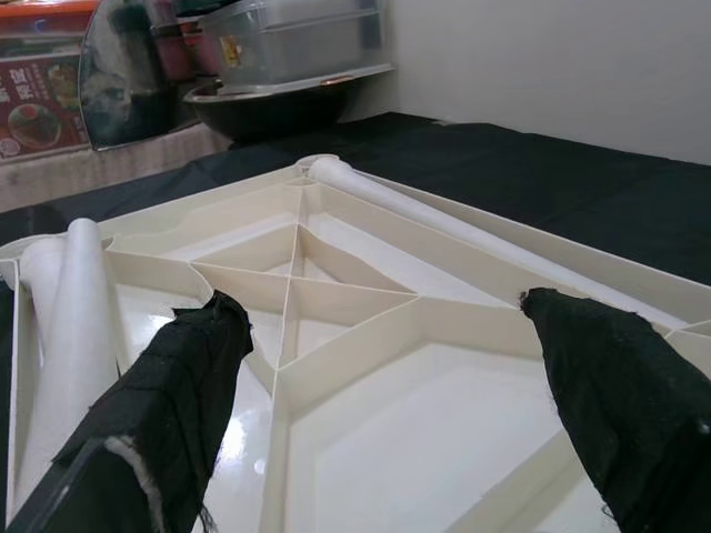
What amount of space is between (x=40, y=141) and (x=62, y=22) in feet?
0.80

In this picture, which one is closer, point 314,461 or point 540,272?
point 314,461

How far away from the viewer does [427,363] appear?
0.28 meters

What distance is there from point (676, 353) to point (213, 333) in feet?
0.25

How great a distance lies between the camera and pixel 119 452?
0.06m

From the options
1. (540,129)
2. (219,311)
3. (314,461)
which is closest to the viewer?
(219,311)

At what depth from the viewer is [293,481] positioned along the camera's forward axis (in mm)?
210

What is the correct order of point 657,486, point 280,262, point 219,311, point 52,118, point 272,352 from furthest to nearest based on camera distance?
point 52,118
point 280,262
point 272,352
point 219,311
point 657,486

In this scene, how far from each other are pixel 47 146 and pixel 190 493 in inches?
44.91

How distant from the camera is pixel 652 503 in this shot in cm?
6.6

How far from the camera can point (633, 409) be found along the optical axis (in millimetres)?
69

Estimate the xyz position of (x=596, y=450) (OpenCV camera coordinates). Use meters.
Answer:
(0.041, 0.032, 0.078)

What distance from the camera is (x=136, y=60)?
1.01m

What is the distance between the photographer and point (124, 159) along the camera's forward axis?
1014 mm

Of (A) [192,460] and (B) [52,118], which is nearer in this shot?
(A) [192,460]

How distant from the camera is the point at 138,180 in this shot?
0.73 metres

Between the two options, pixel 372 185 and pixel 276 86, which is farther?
pixel 276 86

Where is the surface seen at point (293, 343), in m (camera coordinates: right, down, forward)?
(-0.041, 0.049, 0.289)

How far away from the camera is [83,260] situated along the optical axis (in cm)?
34.0

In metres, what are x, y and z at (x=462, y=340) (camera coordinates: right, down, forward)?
(0.066, 0.046, 0.286)

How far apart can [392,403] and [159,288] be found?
0.23 meters

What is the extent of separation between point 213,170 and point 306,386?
0.54m

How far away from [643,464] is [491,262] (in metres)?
0.27
